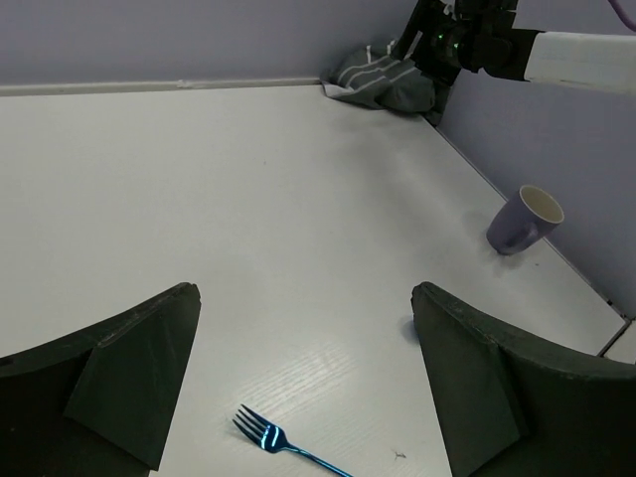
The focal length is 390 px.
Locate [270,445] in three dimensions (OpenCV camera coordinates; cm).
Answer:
(-4.7, 18.7, 35.8)

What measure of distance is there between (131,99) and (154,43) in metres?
0.10

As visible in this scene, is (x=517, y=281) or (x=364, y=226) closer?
(x=364, y=226)

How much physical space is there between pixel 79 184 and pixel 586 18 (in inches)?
32.45

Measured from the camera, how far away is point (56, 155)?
18.67 inches

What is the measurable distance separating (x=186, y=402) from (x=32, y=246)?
228mm

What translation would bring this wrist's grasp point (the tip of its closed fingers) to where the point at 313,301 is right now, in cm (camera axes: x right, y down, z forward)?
(-0.3, 5.4, 32.6)

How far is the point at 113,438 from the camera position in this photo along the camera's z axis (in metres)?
0.09

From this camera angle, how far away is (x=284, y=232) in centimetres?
52.6

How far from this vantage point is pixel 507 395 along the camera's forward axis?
0.08 m

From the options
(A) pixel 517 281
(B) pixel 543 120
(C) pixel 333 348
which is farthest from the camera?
(B) pixel 543 120

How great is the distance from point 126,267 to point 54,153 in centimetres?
19.1

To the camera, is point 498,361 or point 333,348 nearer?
point 498,361

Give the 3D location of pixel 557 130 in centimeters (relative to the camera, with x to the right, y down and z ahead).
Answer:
(44.9, -21.5, 72.9)

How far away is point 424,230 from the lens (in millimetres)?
632

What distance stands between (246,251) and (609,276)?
26.86 inches

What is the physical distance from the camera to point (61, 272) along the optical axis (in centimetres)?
39.1

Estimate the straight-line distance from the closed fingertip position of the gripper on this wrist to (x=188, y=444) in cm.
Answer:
27.4

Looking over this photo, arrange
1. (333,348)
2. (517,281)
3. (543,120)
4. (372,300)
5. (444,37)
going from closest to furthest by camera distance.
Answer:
(333,348)
(372,300)
(444,37)
(517,281)
(543,120)

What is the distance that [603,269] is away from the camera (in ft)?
2.39

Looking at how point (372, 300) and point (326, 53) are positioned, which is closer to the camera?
point (372, 300)

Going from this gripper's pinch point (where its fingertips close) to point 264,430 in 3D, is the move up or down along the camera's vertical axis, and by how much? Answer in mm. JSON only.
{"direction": "down", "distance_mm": 158}

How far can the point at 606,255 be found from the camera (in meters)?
0.72

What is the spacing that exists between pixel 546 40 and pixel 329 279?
38.6cm

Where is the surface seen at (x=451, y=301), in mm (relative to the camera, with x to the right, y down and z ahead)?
(39, 17, 117)

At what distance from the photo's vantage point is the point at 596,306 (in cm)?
66.6

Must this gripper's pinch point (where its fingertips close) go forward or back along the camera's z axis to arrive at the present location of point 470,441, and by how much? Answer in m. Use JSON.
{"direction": "back", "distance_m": 0.054}
